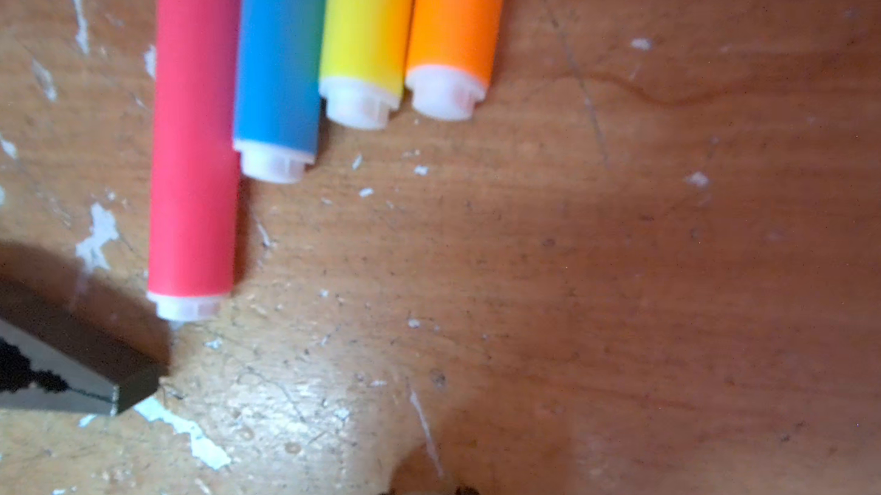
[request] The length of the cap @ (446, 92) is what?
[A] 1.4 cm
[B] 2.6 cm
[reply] A
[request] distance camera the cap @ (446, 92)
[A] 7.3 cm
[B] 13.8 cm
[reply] A
